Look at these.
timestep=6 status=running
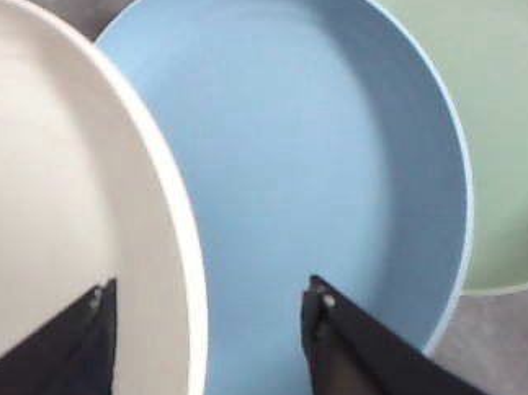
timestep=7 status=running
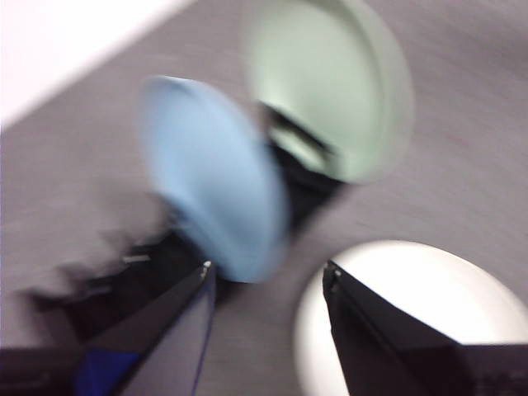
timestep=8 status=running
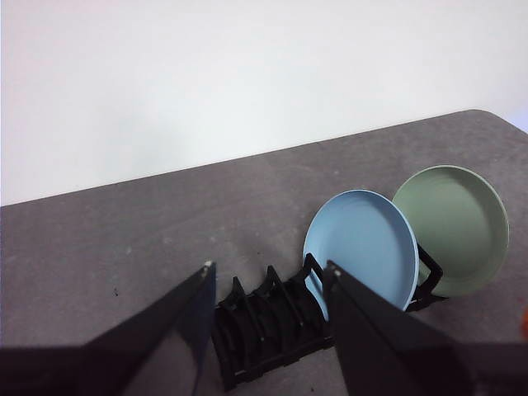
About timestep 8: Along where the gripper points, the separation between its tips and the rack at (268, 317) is 333 millimetres.
